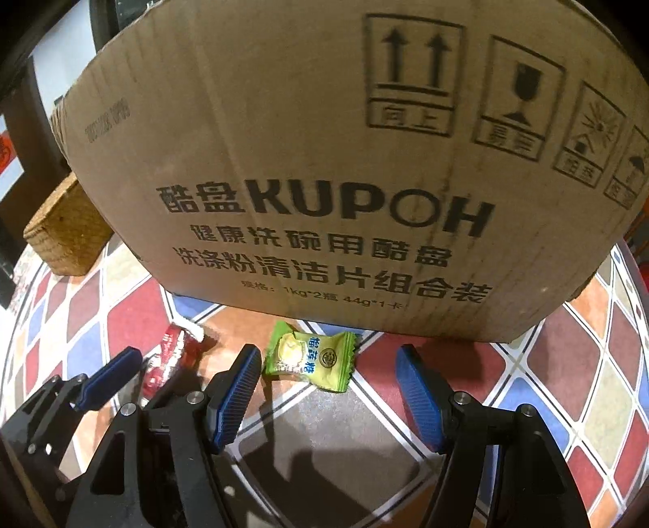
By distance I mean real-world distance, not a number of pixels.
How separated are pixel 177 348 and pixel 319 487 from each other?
103 mm

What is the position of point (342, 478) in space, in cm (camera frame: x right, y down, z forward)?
(0.7, 9.3, 9.0)

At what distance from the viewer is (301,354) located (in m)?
0.116

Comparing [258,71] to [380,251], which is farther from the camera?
[380,251]

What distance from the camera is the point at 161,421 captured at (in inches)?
2.43

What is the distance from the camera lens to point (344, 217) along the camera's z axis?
66 mm

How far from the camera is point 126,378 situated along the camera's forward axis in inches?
4.24

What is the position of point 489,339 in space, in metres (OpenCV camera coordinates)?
(0.089, 0.033, 0.115)

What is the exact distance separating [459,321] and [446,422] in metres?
0.051

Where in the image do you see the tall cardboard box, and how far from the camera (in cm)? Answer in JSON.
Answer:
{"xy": [324, 162], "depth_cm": 5.2}

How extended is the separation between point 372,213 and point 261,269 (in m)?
0.054

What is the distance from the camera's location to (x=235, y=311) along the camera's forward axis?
14.7 centimetres

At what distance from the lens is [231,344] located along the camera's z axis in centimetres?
13.5

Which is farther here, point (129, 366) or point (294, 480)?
point (129, 366)

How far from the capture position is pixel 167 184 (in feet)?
0.215

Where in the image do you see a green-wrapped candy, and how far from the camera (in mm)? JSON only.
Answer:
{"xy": [310, 358], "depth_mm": 115}

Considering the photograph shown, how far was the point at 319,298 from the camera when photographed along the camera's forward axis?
0.110m

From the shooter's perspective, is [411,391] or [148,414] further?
[411,391]

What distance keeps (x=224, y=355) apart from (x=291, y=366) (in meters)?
0.046

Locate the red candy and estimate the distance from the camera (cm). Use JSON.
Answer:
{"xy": [172, 353], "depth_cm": 11.5}
